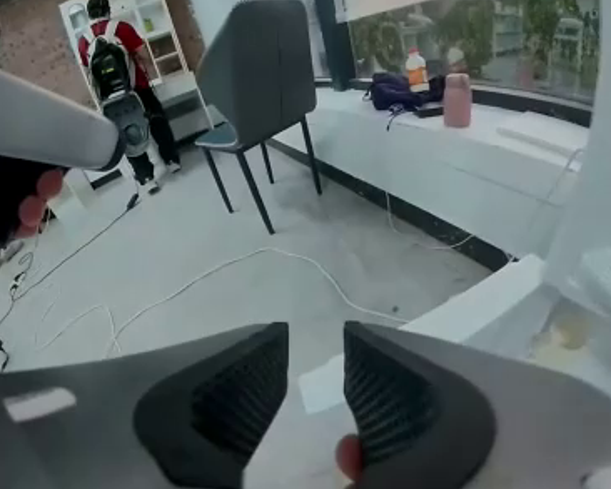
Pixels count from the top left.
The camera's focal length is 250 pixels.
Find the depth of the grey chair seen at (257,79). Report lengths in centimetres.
That's 62.6 cm.
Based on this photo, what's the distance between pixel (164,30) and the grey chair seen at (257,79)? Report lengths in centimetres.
~238.3 cm
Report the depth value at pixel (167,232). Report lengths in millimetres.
1261 mm, roughly.
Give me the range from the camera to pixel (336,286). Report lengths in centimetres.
Depth: 78.5 cm.
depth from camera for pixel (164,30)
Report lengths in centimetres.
It's roughly 179.5 cm from the lens.
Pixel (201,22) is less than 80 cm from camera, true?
No
